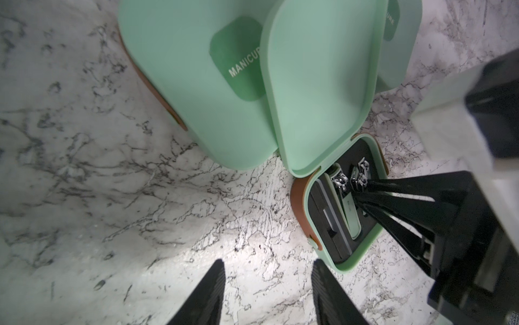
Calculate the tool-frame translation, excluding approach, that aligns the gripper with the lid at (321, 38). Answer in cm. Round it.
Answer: 3 cm to the right; 10 cm up.
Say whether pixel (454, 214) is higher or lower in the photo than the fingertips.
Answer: Higher.
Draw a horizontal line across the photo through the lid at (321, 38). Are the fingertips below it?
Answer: Yes.
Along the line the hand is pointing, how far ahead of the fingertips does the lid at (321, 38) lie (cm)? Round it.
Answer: 6 cm.
